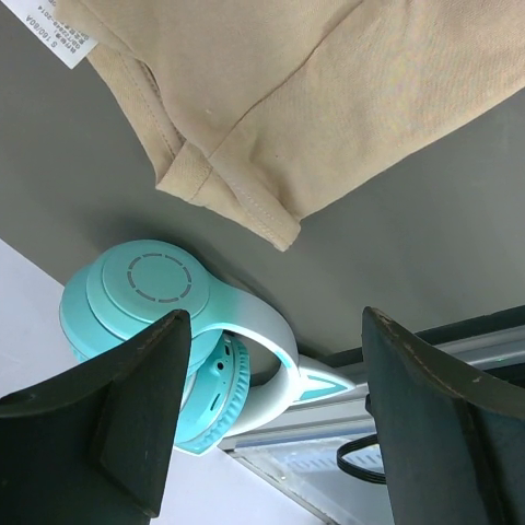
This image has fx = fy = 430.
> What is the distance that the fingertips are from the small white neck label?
13.2 cm
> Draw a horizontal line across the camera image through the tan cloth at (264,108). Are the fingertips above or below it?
below
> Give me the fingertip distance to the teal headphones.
9.7 cm
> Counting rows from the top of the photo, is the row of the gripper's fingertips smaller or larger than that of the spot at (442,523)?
smaller
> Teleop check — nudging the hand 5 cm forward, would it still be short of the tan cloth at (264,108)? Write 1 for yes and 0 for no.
1
